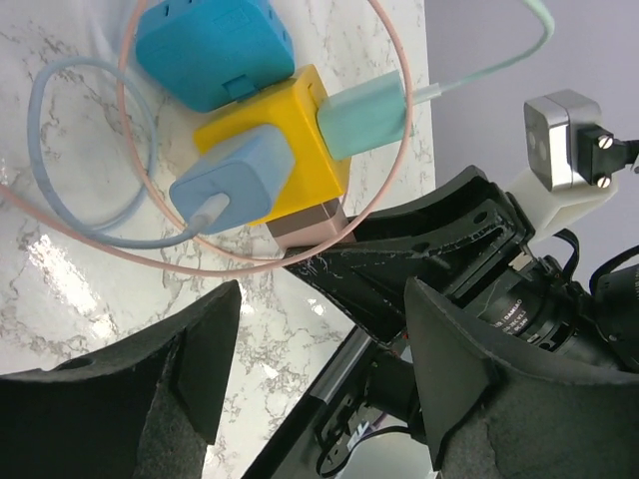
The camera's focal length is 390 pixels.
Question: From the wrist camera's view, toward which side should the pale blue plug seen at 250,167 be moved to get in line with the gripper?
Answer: Right

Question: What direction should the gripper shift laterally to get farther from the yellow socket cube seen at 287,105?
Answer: Right

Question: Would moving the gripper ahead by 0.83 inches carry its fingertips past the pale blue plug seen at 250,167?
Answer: No

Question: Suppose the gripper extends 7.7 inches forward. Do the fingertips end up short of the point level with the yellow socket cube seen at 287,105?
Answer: No

